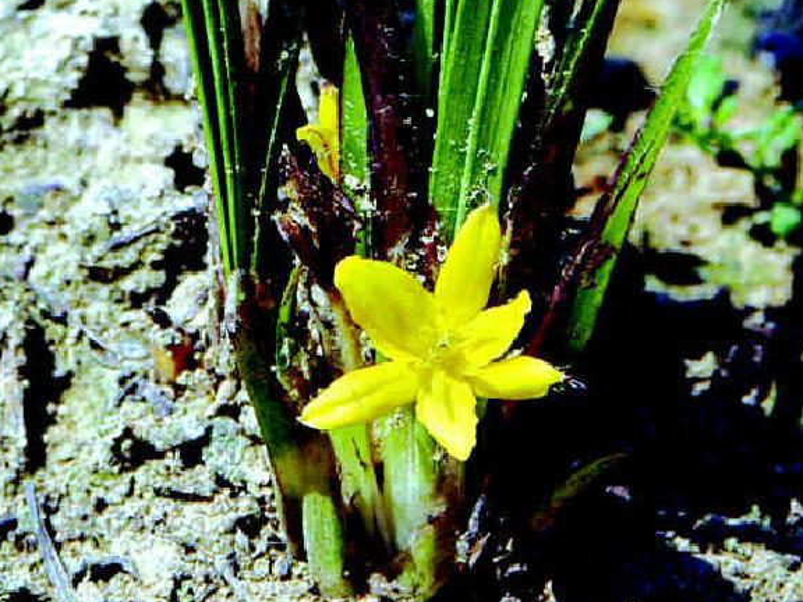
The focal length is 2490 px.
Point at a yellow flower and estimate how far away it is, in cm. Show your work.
Pixel: (434, 342)
Endpoints: (324, 431), (501, 244)
Size in the image = √((501 - 324)² + (431 - 244)²) = 257 px
Actual size ≈ 2.1 cm
Distance from the camera = focal length · actual size / size in the image = 2490 · 2.1 / 257 = 20.3 cm
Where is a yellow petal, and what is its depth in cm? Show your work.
Pixel: (363, 396)
Endpoints: (301, 420), (420, 374)
Size in the image = √((420 - 301)² + (420 - 374)²) = 128 px
Actual size ≈ 1.1 cm
Distance from the camera = focal length · actual size / size in the image = 2490 · 1.1 / 128 = 21.4 cm
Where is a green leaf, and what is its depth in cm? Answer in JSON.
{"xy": [639, 177], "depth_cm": 21.5}
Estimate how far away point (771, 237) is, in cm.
28.0
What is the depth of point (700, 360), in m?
0.260
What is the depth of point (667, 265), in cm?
27.4
